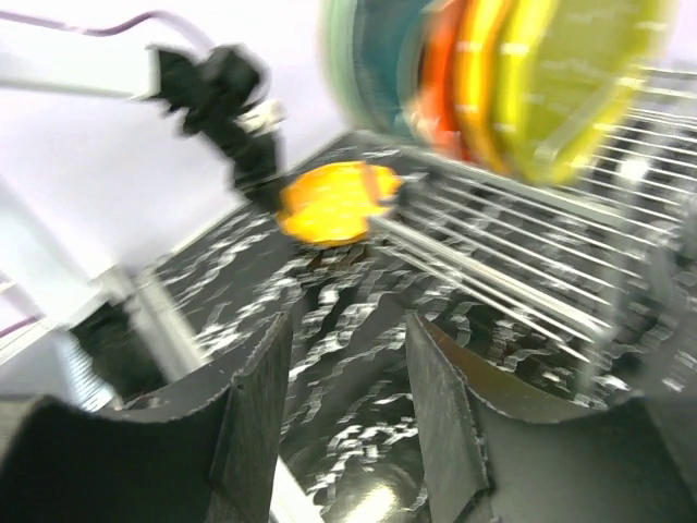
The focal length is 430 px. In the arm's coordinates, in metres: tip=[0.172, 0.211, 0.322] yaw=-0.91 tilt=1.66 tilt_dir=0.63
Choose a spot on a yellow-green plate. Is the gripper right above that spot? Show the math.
Yellow-green plate: at (570, 57)
Where the gripper would land: below the image
Error right in the image: about 0.145 m
Error up in the image: about 0.198 m
Image right, in the arm's axes = (cos(yaw), sin(yaw)) = (cos(-0.91), sin(-0.91)) = (0.614, -0.790)
Image up, in the arm's axes = (-sin(yaw), cos(yaw)) = (0.790, 0.614)
Move = error right * image right + error up * image up = 0.145 * (0.614, -0.790) + 0.198 * (0.790, 0.614) = (0.245, 0.007) m
Target = tip + move = (0.172, 0.211) + (0.245, 0.007) = (0.417, 0.218) m
Length of the move = sqrt(0.245^2 + 0.007^2) = 0.245 m
Lined up (within 0.02 m)? 0.245 >= 0.02, so no
